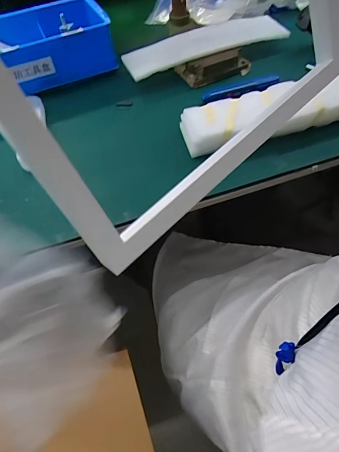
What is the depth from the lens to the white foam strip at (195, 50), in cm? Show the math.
Edges: (125, 67), (278, 22)
True span parallel to the image plane: about 31.0 cm
Span in pixels = sqrt((278 - 125)^2 + (67 - 22)^2) = 159 px
Focal length: about 340 px
Distance = focal length * true span / span in pixels = 340 * 31.0 / 159 = 66.3 cm
